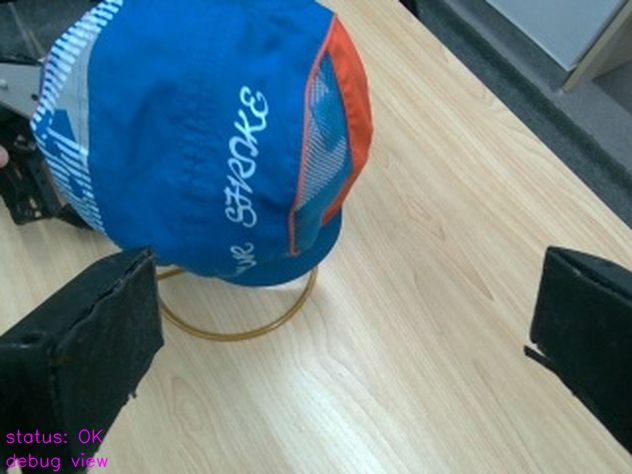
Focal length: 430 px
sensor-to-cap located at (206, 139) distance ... 7 inches
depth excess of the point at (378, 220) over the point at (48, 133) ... 10 inches
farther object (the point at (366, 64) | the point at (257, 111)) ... the point at (366, 64)
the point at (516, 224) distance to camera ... 18 inches
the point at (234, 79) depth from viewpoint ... 7 inches
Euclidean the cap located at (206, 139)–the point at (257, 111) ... 1 inch
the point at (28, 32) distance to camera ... 51 inches
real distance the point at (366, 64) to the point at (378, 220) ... 9 inches
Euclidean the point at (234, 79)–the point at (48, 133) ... 4 inches
